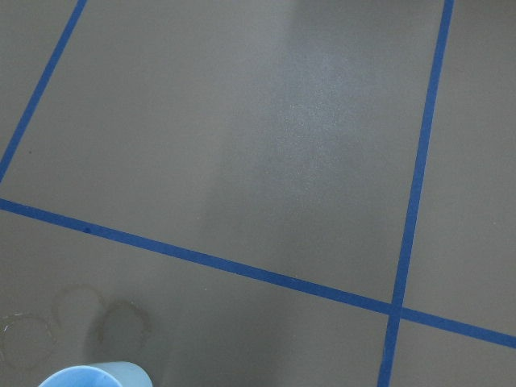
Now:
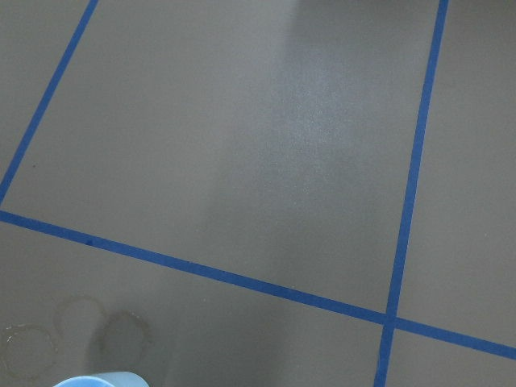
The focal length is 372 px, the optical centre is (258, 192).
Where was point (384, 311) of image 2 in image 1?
[389, 301]
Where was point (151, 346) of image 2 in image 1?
[151, 336]
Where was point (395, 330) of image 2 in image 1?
[401, 320]
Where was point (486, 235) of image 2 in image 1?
[495, 224]
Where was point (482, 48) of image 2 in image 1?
[492, 32]
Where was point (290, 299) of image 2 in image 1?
[293, 288]
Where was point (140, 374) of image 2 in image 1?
[140, 364]
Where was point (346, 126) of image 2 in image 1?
[351, 111]
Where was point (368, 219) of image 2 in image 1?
[373, 207]
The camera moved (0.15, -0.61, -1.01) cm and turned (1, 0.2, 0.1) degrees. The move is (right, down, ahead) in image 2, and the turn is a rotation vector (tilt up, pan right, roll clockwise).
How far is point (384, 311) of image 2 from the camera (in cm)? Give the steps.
Same point in image 1: (389, 301)
Lens distortion: small
With the camera's turn undone = (389, 301) rotated by (-1, -0.2, -0.1) degrees = (388, 308)
Parallax in x = 388 - 384 = 4 px, too small to triangulate
Depth ≈ 34.6 cm
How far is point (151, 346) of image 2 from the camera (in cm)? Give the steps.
Same point in image 1: (151, 336)
Lens distortion: small
With the camera's turn undone = (151, 336) rotated by (-1, -0.2, -0.1) degrees = (149, 344)
Parallax in x = 149 - 151 = -2 px, too small to triangulate
Depth ≈ 33.7 cm
